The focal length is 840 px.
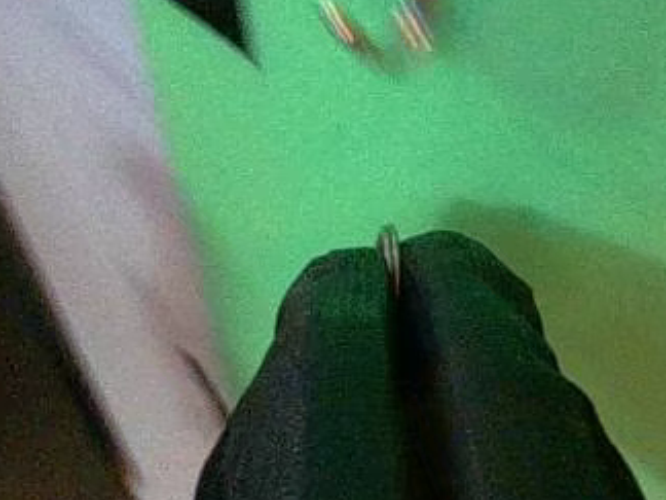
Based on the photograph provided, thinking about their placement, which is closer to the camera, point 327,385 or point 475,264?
point 327,385

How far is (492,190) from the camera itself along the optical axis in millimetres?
109

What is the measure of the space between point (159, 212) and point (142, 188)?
0.39 inches

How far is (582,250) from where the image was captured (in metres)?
0.102

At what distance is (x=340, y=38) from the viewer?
4.38 inches

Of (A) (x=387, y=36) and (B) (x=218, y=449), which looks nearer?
(B) (x=218, y=449)

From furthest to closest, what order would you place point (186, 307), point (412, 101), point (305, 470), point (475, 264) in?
1. point (186, 307)
2. point (412, 101)
3. point (475, 264)
4. point (305, 470)

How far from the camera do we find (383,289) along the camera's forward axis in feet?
0.300

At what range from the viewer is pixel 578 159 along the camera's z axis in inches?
3.74

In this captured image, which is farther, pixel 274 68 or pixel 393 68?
pixel 274 68

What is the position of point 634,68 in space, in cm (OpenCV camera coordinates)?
(3.0, -1.8, 8.2)

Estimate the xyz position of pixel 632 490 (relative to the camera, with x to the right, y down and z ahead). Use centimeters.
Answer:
(2.4, 1.9, 6.7)

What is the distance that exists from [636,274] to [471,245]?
20mm

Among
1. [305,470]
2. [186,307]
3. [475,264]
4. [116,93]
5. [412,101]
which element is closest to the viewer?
[305,470]

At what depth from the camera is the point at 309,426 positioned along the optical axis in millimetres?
65

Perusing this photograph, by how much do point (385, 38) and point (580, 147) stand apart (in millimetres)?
32

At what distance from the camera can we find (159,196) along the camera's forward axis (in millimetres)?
247

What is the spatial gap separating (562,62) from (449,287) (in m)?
0.028

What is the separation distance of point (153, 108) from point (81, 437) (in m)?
0.647

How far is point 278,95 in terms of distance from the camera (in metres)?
0.148

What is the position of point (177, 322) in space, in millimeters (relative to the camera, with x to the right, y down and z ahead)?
(-60, 28, 317)

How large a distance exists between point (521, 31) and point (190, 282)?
19.3 centimetres

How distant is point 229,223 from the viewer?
20.7 centimetres
